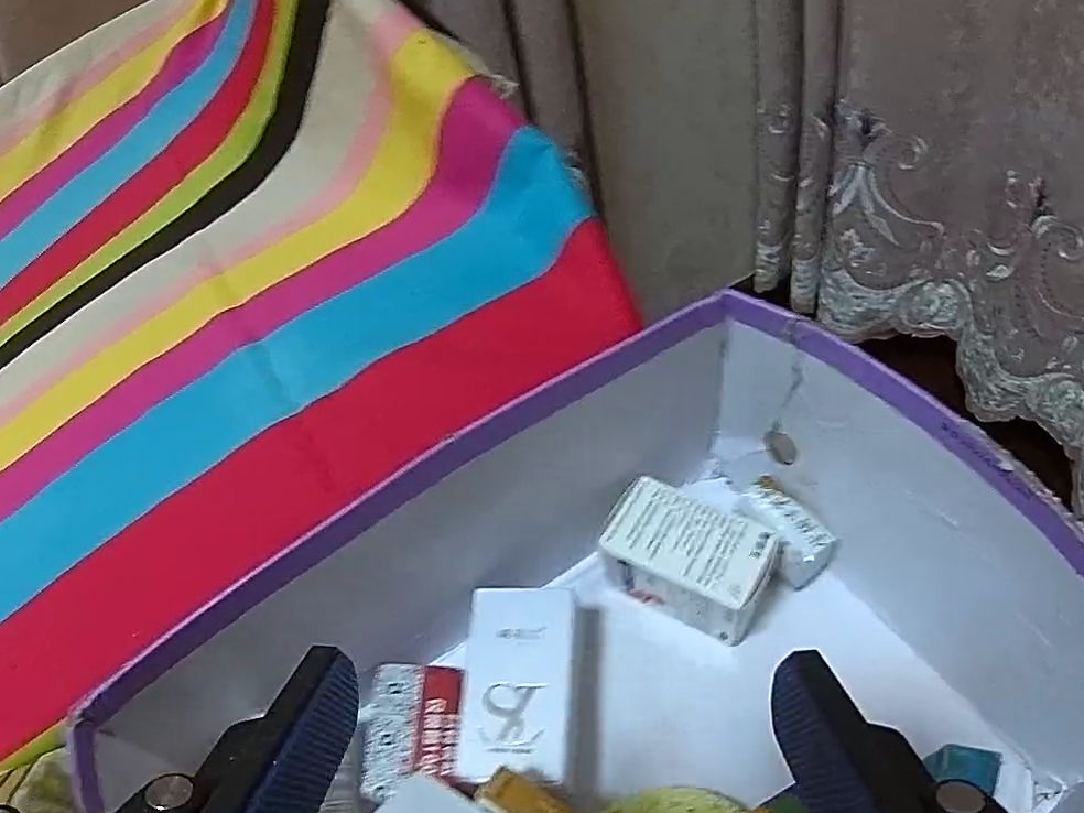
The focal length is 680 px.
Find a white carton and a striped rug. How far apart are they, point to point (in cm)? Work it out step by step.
White carton: at (680, 555), depth ~ 27.1 cm
Striped rug: at (251, 241), depth ~ 35.8 cm
Gap in the image plane ~ 28.9 cm
Depth gap = 35.8 - 27.1 = 8.7 cm
Straight-line distance = sqrt(gap in the image plane**2 + depth gap**2) = sqrt(28.9**2 + 8.7**2) = 30.2 cm
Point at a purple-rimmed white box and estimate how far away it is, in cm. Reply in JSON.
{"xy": [967, 615], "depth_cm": 23.1}
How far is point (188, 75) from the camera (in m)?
0.45
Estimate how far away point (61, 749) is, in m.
0.19
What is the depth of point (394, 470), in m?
0.23
